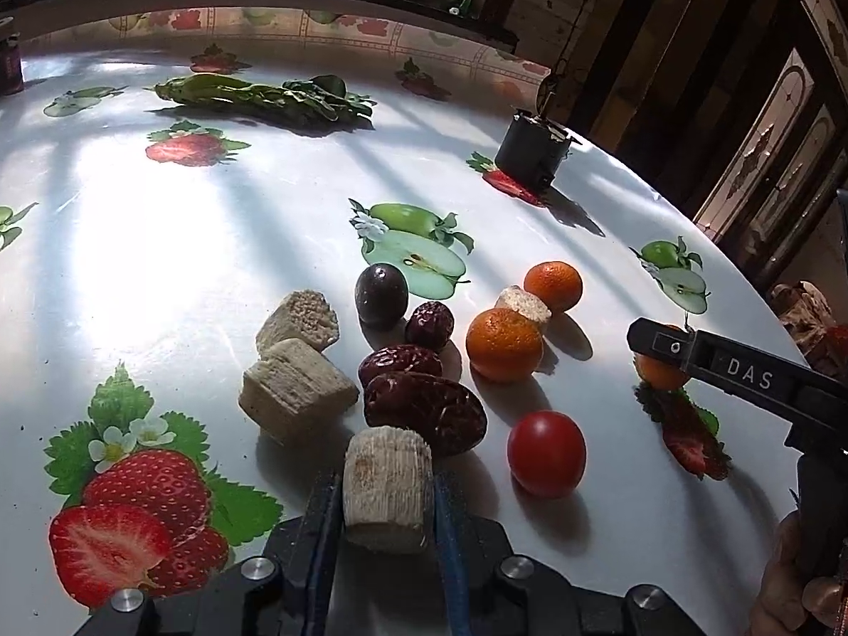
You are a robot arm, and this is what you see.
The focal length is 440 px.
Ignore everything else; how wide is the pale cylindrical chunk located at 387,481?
~0.024 meters.

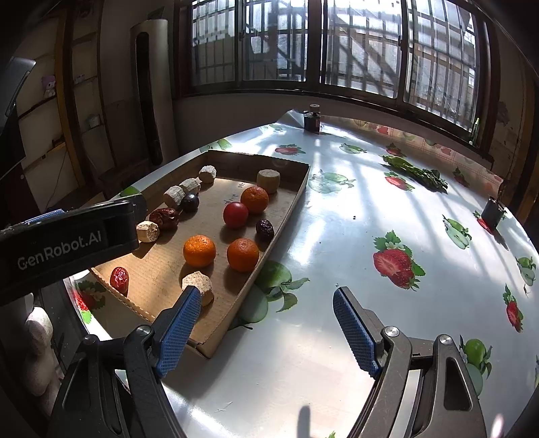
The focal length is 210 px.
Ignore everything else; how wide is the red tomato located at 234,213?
~0.029 meters.

